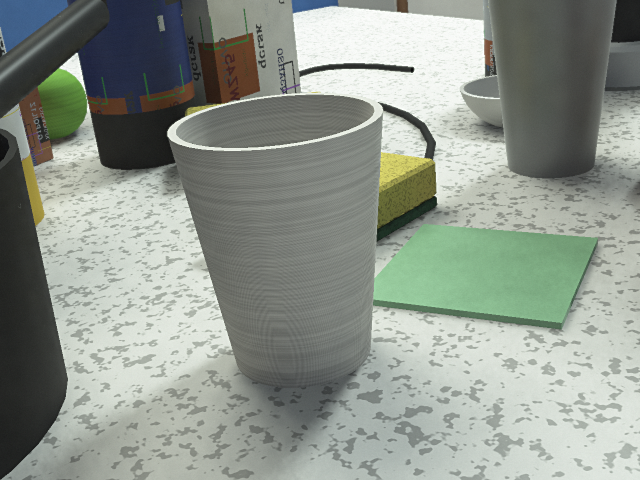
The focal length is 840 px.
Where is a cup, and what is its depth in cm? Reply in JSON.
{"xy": [288, 228], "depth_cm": 27.7}
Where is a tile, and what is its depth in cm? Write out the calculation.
Pixel: (487, 274)
Opposite edges: (391, 260), (580, 283)
Size in the image = sqrt((580 - 391)^2 + (283 - 260)^2) = 190 px
Real size: about 8.7 cm
Depth = focal length * real size / size in the image = 840 * 8.7 / 190 = 38.5 cm
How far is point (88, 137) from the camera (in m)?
0.693
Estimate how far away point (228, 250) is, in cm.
28.7
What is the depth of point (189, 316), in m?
0.372
